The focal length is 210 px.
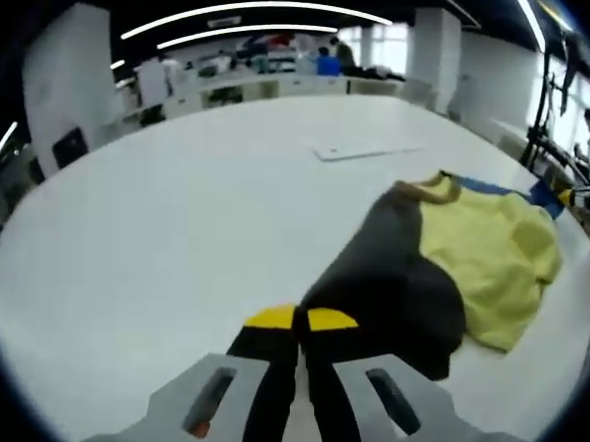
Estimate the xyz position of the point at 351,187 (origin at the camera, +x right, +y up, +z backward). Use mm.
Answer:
(75, 44, -271)

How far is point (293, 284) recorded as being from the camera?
0.558 feet

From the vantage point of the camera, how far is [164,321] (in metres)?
0.139

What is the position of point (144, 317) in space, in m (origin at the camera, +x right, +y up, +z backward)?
(-0.134, -0.086, -0.138)

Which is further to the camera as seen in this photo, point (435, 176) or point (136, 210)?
point (435, 176)

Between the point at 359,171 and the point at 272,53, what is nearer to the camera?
the point at 359,171

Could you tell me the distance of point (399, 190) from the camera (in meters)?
0.249

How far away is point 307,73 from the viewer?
2209 mm

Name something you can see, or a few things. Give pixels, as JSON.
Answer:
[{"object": "garment", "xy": [440, 271]}]

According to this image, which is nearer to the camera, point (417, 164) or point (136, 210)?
point (136, 210)

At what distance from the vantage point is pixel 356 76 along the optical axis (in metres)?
2.095

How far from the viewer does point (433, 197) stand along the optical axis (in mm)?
237

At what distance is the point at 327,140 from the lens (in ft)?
1.290

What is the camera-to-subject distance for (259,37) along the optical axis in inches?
159.73

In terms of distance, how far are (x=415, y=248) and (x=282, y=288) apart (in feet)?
0.402

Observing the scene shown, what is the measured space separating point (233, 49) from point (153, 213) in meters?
6.231

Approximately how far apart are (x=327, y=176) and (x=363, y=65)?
6108 millimetres

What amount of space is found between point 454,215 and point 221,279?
0.915 ft
